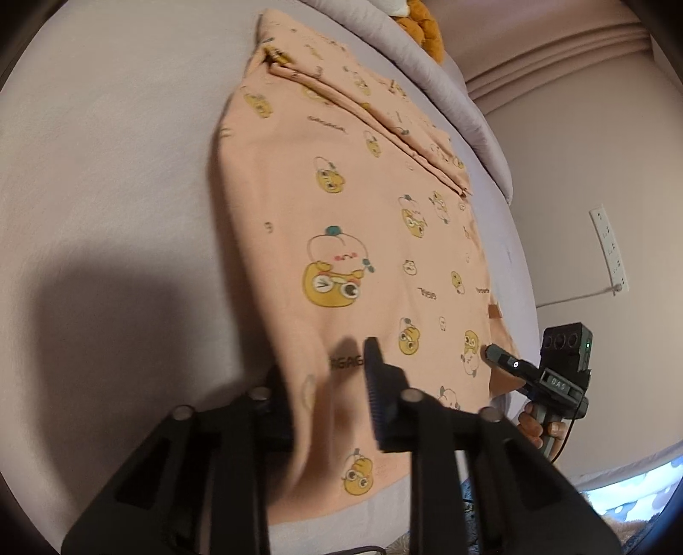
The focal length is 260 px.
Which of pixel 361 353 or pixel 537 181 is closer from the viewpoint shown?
pixel 361 353

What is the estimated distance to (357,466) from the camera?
105 mm

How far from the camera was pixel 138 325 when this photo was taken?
0.228 feet

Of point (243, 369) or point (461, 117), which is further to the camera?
point (461, 117)

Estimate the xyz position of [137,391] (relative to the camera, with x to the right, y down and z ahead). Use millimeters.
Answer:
(-69, 38, 62)

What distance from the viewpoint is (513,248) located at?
0.589 metres

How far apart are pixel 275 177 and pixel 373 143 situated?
0.438ft

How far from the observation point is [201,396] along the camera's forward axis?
7.8 centimetres

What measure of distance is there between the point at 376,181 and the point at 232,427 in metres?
0.191

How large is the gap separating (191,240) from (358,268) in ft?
0.294

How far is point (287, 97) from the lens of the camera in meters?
0.155

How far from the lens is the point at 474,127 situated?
56.0cm

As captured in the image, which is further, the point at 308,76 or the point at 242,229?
the point at 308,76

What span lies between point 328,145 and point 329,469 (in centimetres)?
19.3

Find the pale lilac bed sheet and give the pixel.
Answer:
[107,170]

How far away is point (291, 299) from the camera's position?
0.110 m

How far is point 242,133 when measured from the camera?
0.377 ft

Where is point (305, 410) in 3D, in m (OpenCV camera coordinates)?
(-0.013, 0.044, 0.081)
